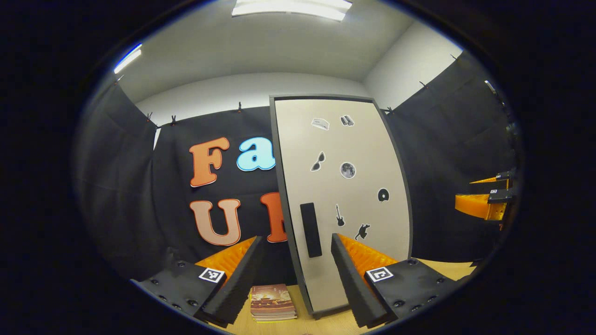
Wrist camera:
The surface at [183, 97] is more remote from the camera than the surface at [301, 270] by 750 mm.
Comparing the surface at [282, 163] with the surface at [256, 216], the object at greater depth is the surface at [256, 216].
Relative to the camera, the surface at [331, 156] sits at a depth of 362 mm.
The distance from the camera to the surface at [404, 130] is 710 mm.
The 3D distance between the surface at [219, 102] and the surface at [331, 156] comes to 1222 mm.
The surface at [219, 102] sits 1067 mm from the camera.
